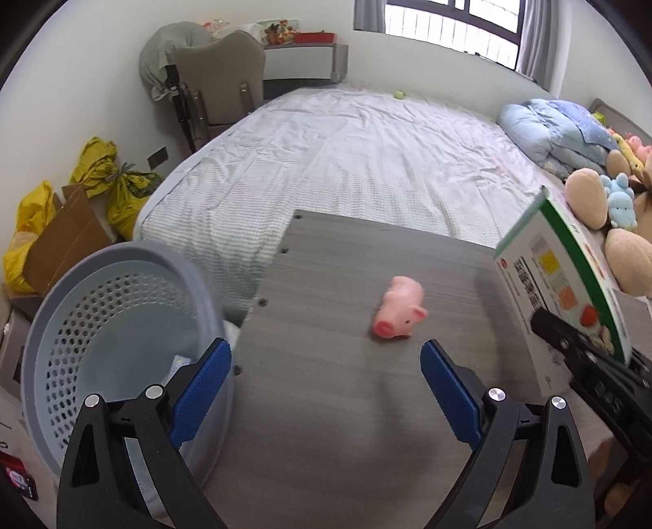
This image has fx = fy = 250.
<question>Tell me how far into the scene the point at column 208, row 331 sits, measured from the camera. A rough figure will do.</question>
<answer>15 centimeters</answer>
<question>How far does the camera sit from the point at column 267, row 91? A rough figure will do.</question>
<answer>108 centimeters</answer>
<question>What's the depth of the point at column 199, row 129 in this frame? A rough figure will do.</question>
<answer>108 centimeters</answer>
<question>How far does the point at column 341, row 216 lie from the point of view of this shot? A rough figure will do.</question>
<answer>26 centimeters</answer>
